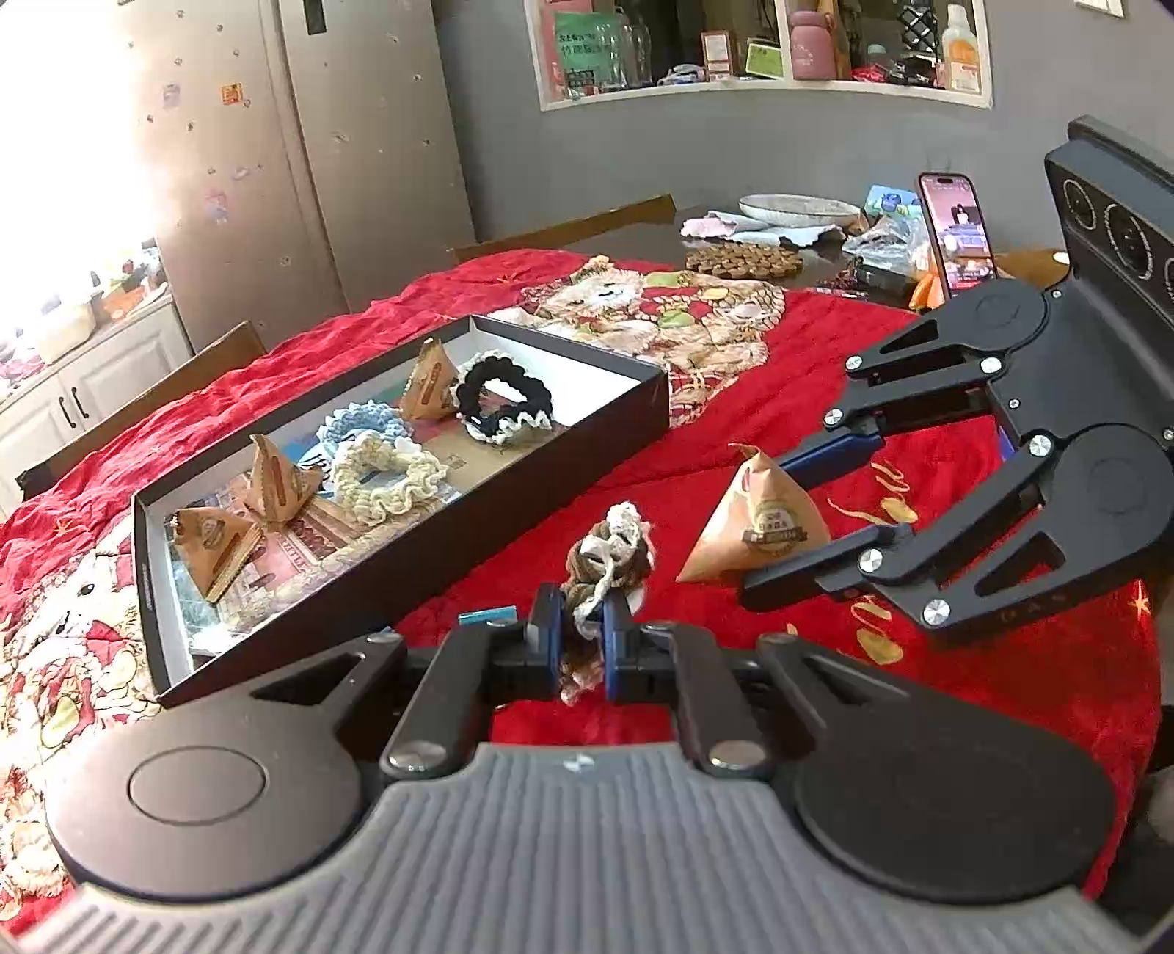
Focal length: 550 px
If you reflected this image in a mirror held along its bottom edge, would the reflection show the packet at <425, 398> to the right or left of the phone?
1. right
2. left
2
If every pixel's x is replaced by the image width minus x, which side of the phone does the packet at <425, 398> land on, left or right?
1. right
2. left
1
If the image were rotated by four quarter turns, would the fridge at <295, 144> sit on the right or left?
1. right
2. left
2
